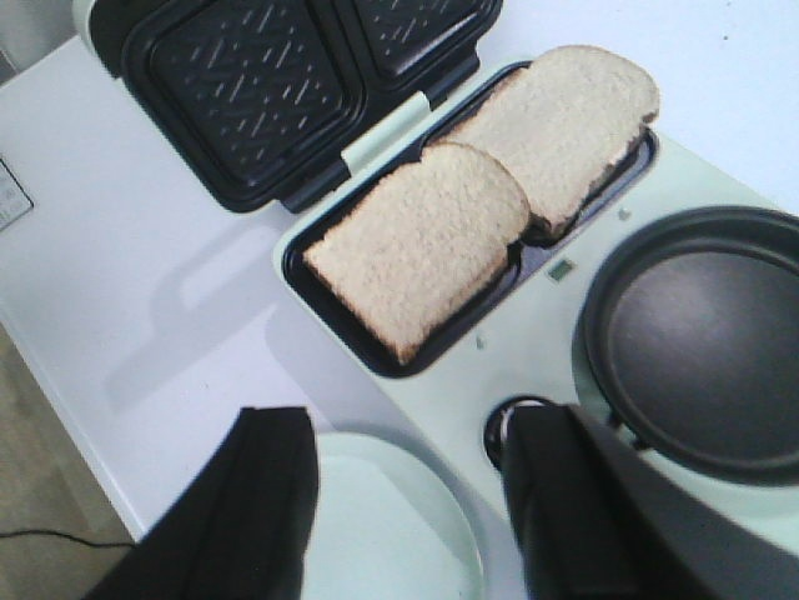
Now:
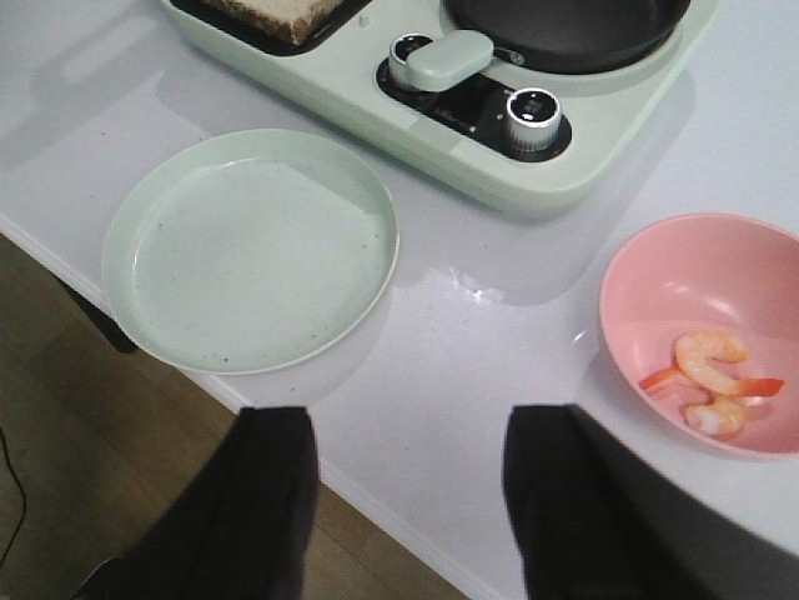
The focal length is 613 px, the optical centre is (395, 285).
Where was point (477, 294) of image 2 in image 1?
out of view
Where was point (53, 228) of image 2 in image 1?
[150, 501]
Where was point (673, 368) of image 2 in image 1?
out of view
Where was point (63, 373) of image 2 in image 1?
hidden
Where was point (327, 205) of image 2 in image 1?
[417, 541]
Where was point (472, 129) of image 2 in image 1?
hidden
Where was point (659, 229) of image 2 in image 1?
out of view
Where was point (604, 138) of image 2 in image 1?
out of view
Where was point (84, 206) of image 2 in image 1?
[181, 479]
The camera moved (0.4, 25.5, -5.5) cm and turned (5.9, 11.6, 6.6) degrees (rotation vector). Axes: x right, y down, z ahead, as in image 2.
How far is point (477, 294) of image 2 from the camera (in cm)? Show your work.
Match in image 1: out of view, so can't triangulate
Depth by eye ~ 38.7 cm
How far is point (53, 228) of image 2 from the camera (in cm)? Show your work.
Match in image 1: (150, 501)
Lens distortion: small
Without the rotation = (150, 501) rotated by (-5.9, -11.6, -6.6) degrees = (11, 644)
Parallax in y = 644 - 228 = 416 px
Pixels from centre = 644 - 285 = 359 px
Depth = (focal length * move down - pixels from centre * move ahead) / parallax = (613 * 25.5 - 359 * (-5.5)) / 416 = (15631.5 - (-1974.5)) / 416 = 17606 / 416 = 42.3 cm
